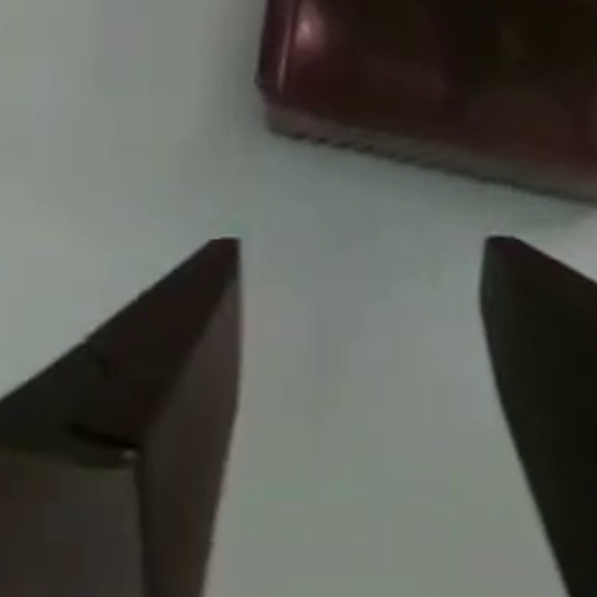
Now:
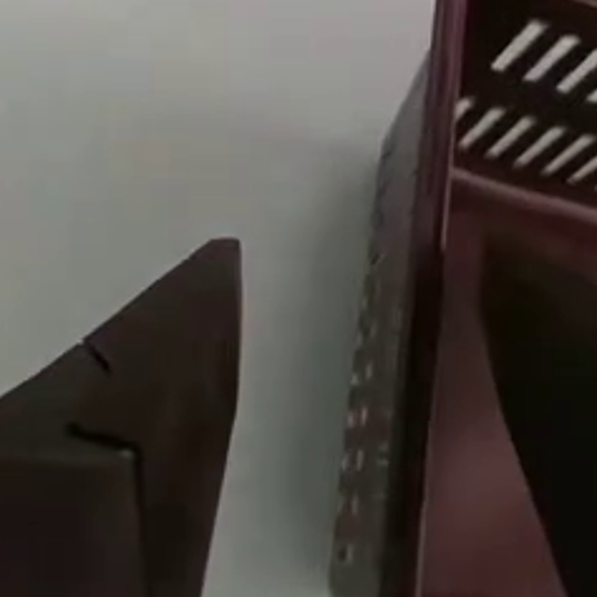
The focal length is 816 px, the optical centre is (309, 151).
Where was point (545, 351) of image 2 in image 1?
on the gripper
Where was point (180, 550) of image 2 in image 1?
on the gripper
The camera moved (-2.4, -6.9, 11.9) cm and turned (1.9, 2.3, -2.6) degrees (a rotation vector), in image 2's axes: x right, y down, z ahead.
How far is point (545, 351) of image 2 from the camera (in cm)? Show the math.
Match in image 1: it moves with the camera, so can't triangulate
Estimated depth ≈ 8.4 cm
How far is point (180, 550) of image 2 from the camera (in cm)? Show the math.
Match in image 1: it moves with the camera, so can't triangulate
Estimated depth ≈ 7.3 cm
